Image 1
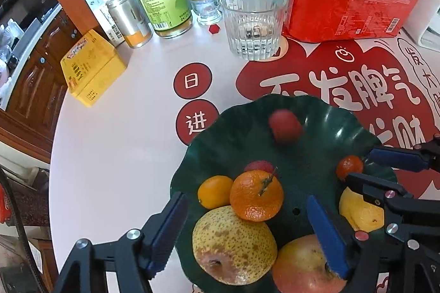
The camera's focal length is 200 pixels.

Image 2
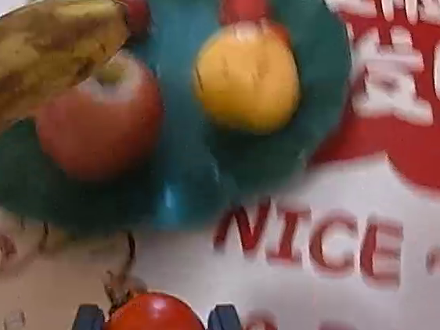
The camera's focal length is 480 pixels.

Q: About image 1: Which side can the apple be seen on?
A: right
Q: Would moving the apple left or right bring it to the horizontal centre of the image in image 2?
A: right
